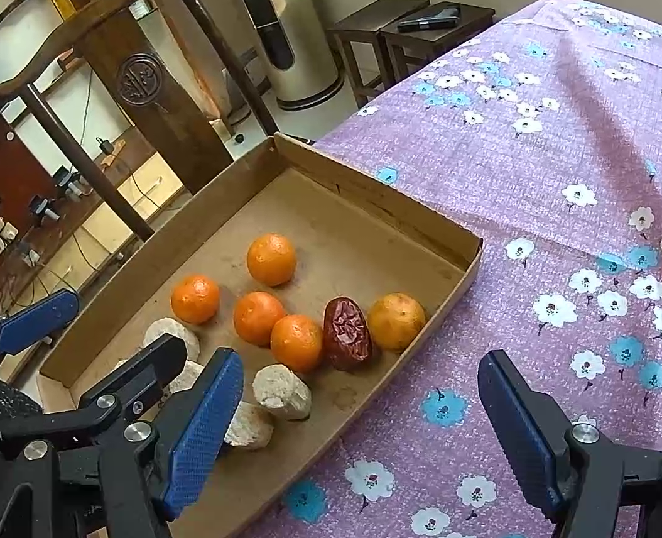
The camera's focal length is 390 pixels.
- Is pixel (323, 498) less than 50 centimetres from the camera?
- yes
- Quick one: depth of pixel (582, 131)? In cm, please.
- 27.5 centimetres
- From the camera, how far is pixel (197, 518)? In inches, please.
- 7.8 inches
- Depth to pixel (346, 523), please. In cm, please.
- 18.0 centimetres
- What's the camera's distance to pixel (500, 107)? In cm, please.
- 32.3 centimetres
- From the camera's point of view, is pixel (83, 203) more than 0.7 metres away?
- yes
